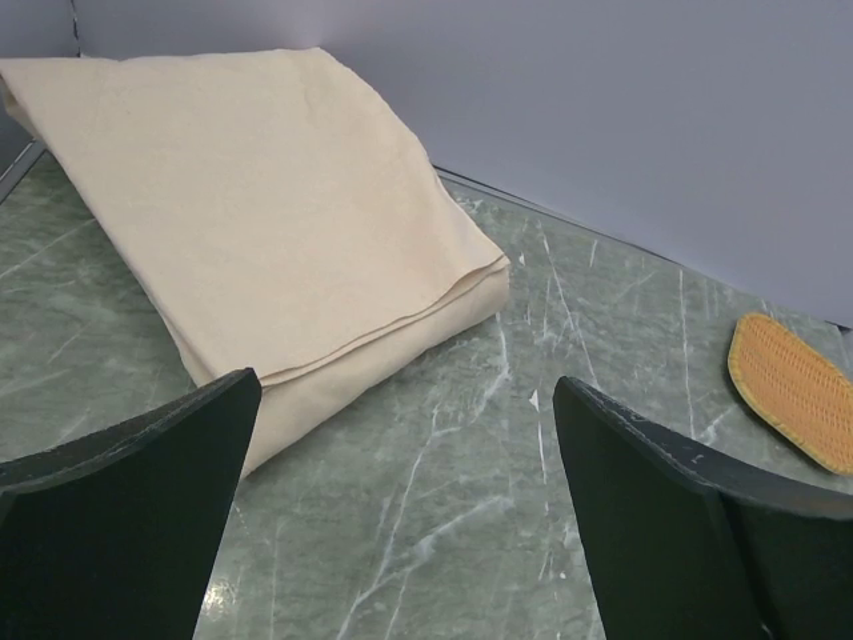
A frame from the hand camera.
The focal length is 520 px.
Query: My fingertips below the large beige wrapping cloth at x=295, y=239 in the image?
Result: yes
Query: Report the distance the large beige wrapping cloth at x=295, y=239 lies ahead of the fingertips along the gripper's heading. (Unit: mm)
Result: 240 mm
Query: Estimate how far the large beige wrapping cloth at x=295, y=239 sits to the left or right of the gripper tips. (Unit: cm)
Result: 10.2 cm left
